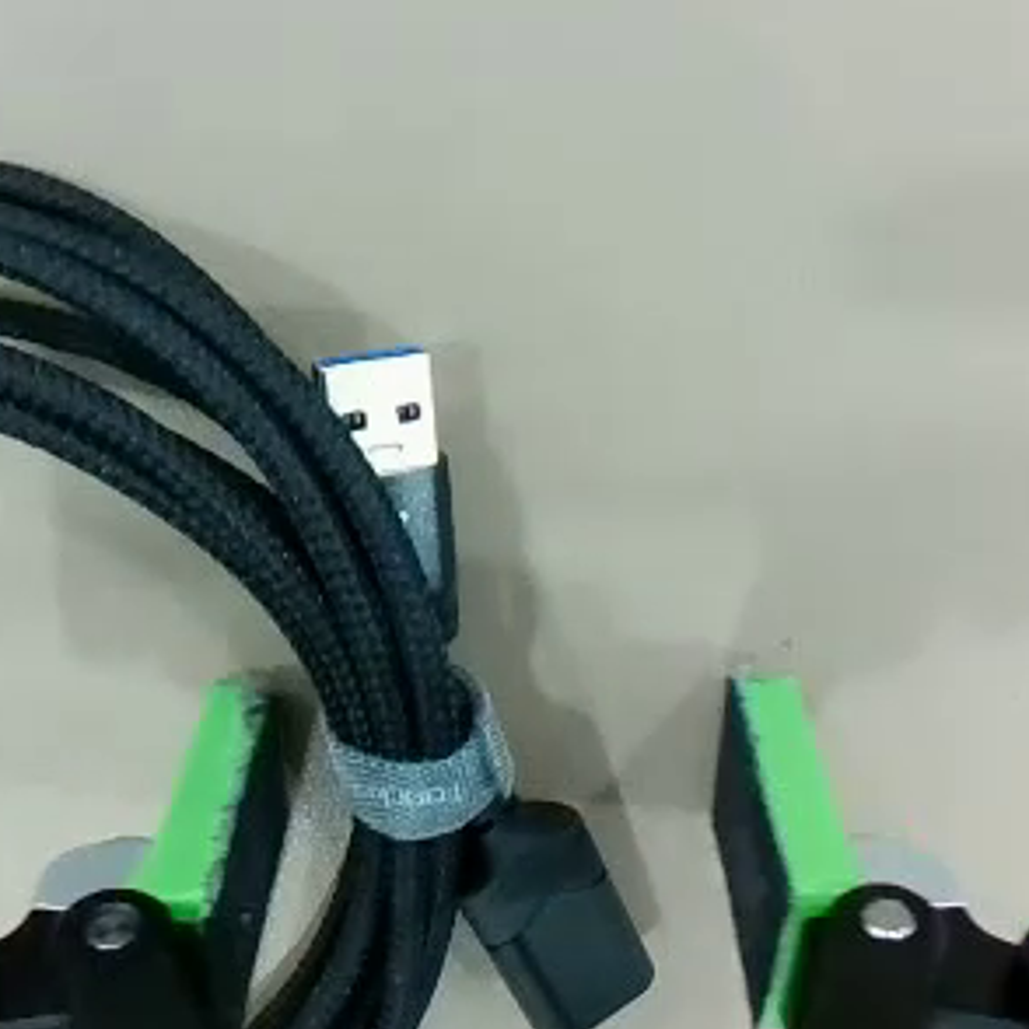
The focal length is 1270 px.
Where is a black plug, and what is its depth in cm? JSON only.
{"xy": [540, 901], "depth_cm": 14.5}
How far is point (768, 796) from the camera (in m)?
0.12
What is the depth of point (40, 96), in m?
0.14
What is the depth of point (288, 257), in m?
0.14
